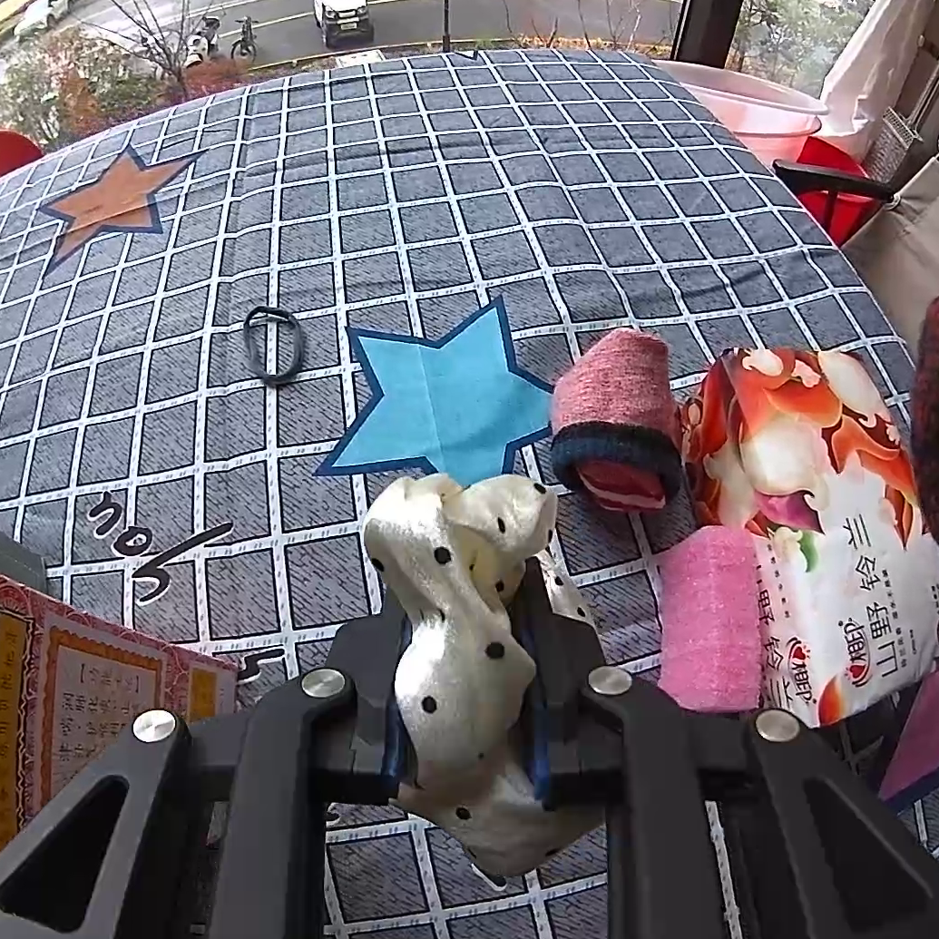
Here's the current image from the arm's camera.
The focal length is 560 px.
If I nudge the rolled pink sock @ (618, 421) closer to the cream polka-dot scrunchie, which way does it travel in the photo, right or left? left
In a camera frame with z pointing forward, is the z-offset from the pack to the cream polka-dot scrunchie positive or negative? negative
Suppose a radar at the camera lens pinged once. Would the echo off the rolled pink sock @ (618, 421) arrive before the echo off the cream polka-dot scrunchie? no
After exchanging the two side halves of this picture, would the right half contain the pack? no
If this photo were printed on thin paper and viewed from the front, which side would the pack be on, left or right? right
If a tool must reach the pink sponge from the side not facing the cream polka-dot scrunchie, is that right or left, from the camera's view? right
